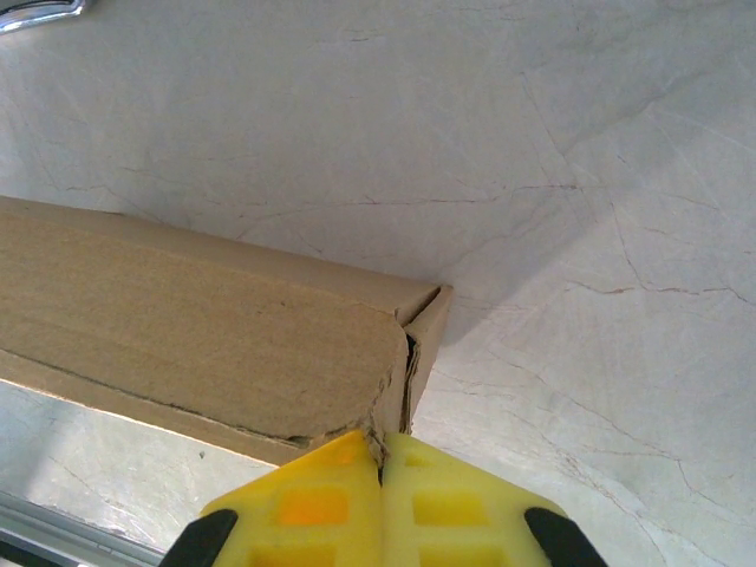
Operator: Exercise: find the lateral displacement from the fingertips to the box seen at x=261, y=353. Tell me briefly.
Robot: Probably 3.0 cm to the left.
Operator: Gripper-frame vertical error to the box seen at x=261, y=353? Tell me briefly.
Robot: Target offset 0.3 cm up.
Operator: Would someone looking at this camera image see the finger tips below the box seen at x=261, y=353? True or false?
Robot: True.
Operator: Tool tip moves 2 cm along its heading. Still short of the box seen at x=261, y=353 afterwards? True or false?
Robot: True
